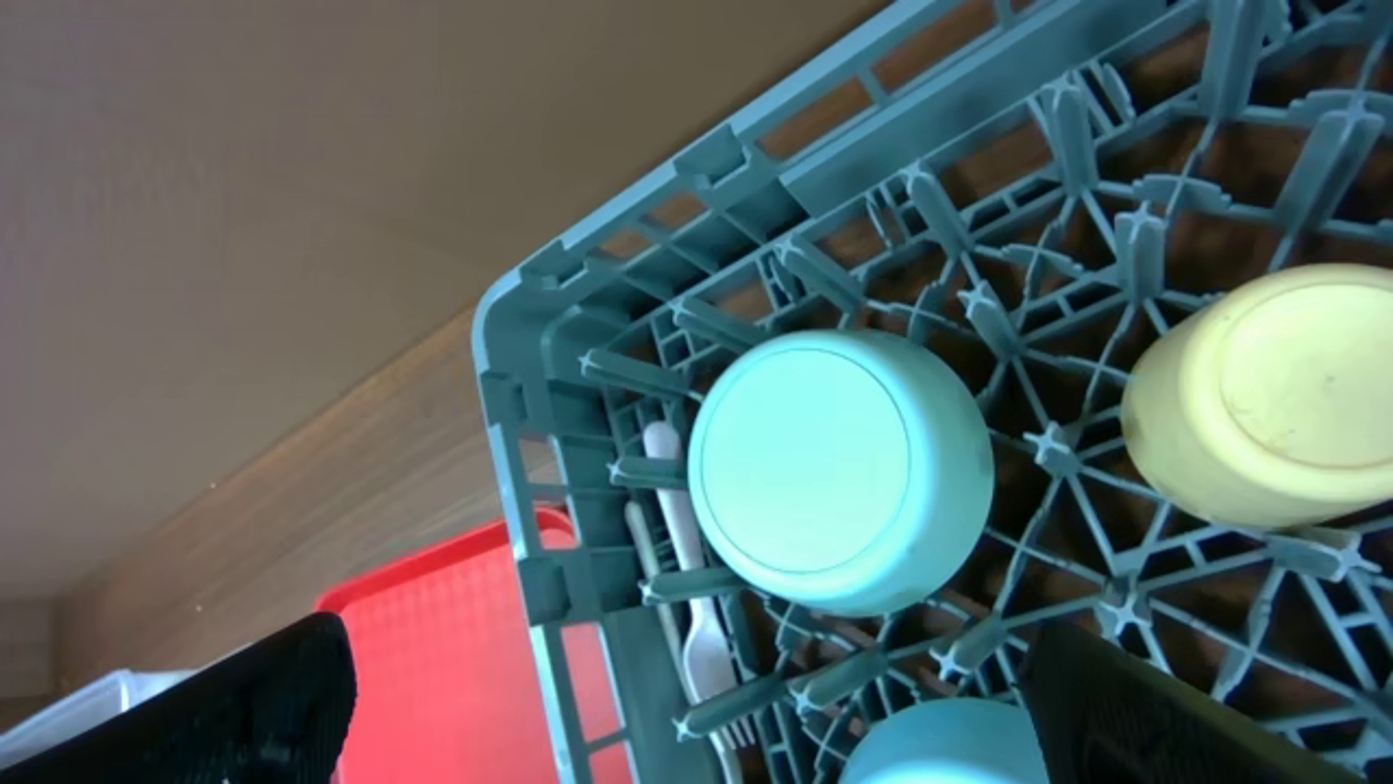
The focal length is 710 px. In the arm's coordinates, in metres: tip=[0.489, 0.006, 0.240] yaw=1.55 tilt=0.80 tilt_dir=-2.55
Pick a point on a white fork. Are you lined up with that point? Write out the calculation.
White fork: at (708, 663)
Going straight down, the gripper lands at: (984, 572)
Offset right in the picture ≈ -0.128 m
Offset up in the picture ≈ -0.047 m
Picture right, in the arm's axes = (cos(yaw), sin(yaw)) = (cos(1.55), sin(1.55)) = (0.021, 1.000)
Picture up, in the arm's axes = (-sin(yaw), cos(yaw)) = (-1.000, 0.021)
Move = offset right × picture right + offset up × picture up = -0.128 × (0.021, 1.000) + (-0.047) × (-1.000, 0.021) = (0.044, -0.129) m
Target = tip + move = (0.489, 0.006) + (0.044, -0.129) = (0.533, -0.123) m
Distance to move = √(0.044² + (-0.129)²) = 0.136 m
Lined up (within 0.02 m)? 0.136 ≥ 0.02, so no
